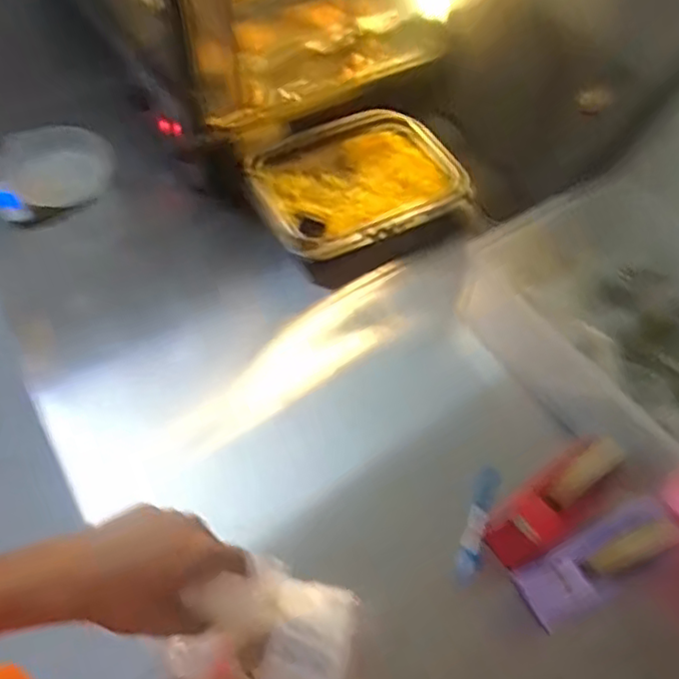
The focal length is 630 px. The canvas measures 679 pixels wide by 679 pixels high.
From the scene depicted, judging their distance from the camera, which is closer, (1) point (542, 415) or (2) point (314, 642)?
(2) point (314, 642)

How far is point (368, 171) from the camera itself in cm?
102.8

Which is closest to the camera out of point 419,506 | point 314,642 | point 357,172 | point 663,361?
point 314,642

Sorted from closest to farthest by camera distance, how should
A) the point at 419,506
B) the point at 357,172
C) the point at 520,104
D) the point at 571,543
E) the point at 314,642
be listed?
the point at 314,642, the point at 571,543, the point at 419,506, the point at 357,172, the point at 520,104

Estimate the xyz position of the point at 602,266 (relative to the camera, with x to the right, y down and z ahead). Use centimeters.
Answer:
(36.3, -10.0, 87.0)

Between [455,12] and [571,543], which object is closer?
[571,543]

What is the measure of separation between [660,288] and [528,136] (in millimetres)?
556

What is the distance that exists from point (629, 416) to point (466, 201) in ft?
1.276

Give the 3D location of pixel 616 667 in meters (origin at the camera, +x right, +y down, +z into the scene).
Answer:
(0.296, 0.351, 0.674)

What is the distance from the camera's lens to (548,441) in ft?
2.771

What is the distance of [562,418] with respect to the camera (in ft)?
2.720

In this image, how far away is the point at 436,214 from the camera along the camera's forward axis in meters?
0.946

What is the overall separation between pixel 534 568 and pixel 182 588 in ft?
1.314

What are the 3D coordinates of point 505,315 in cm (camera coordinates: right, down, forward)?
(21.8, -3.1, 82.8)

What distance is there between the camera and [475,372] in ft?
2.883

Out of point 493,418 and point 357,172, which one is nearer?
point 493,418

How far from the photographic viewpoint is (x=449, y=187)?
946mm

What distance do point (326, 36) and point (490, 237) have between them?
46.7 cm

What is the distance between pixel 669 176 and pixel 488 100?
509 mm

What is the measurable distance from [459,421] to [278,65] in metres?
0.622

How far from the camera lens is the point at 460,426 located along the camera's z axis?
0.910m

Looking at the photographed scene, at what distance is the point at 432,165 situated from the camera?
102.6 centimetres

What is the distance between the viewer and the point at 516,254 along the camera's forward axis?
31.94 inches
